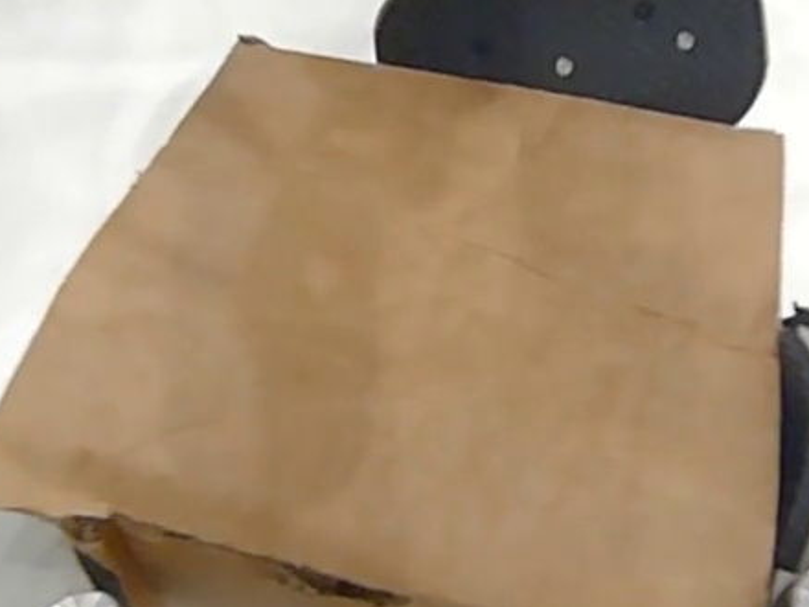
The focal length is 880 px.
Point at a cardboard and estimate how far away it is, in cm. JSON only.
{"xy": [399, 396], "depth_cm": 9.1}
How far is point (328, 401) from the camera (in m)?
0.091
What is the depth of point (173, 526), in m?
0.084
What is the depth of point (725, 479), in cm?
8.6
